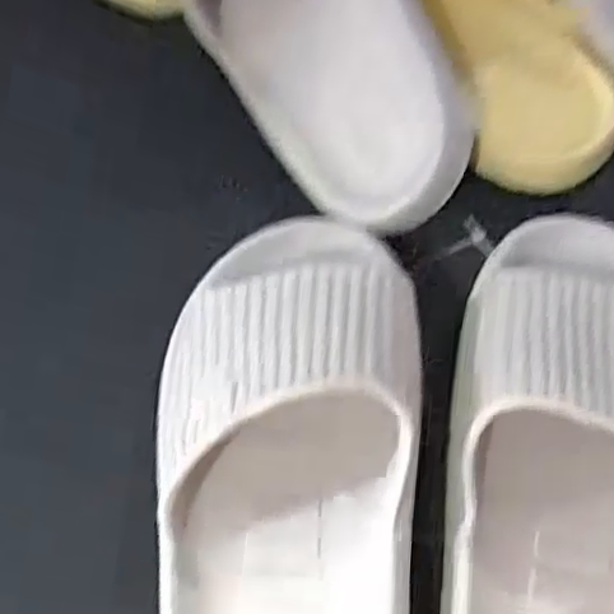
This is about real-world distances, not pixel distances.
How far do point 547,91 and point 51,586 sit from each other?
420mm

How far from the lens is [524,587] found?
0.988 feet

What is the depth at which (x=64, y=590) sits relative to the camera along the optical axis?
51.6 centimetres

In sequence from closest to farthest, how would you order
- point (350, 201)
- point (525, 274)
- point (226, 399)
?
point (226, 399) < point (525, 274) < point (350, 201)

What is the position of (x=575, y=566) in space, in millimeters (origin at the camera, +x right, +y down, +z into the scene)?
(107, 103, 305)

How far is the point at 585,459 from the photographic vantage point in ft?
1.065

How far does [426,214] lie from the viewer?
38.6 centimetres

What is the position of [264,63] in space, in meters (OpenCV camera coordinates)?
(-0.020, -0.117, 0.418)

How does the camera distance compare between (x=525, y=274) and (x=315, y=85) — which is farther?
(x=315, y=85)

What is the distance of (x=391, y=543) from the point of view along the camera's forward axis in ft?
0.984

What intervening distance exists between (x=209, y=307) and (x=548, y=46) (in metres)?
0.220

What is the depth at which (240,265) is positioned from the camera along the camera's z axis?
37.3 centimetres

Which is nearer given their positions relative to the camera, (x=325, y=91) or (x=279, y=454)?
(x=279, y=454)

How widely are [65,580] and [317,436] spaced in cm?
27.4

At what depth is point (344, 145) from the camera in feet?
1.313

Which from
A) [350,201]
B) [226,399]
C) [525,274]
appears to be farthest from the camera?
[350,201]

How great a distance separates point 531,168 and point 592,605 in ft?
0.703

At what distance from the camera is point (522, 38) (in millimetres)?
427

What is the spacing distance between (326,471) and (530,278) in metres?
0.117

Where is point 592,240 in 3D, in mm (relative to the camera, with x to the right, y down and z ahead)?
(129, -29, 368)

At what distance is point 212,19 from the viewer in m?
0.425

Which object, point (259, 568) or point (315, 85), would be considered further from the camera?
point (315, 85)
